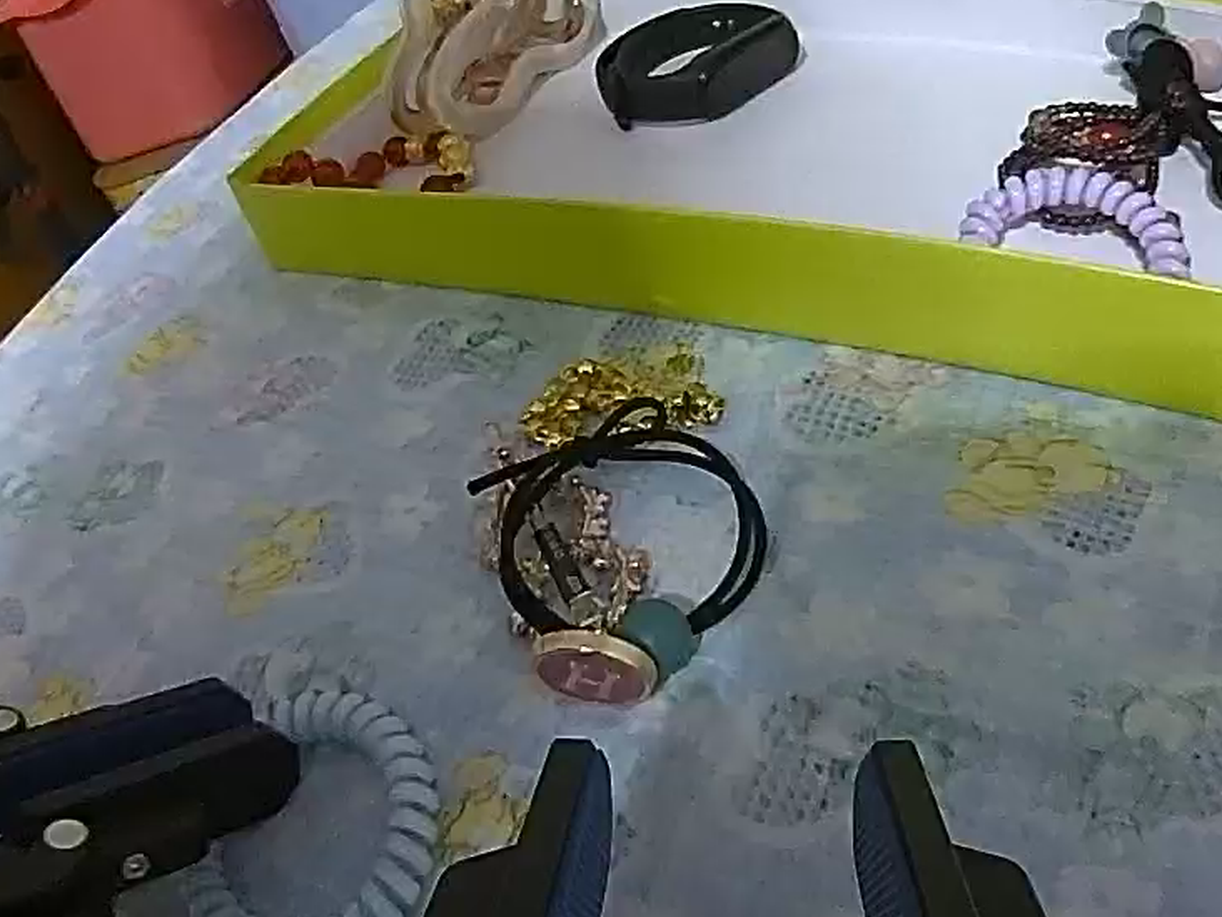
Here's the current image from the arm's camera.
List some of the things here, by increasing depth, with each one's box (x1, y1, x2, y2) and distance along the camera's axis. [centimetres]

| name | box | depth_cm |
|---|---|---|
| black cord bracelet | [466, 398, 770, 705] | 16.8 |
| purple coil hair tie | [958, 165, 1192, 277] | 20.2 |
| black fitness band | [596, 2, 801, 130] | 27.7 |

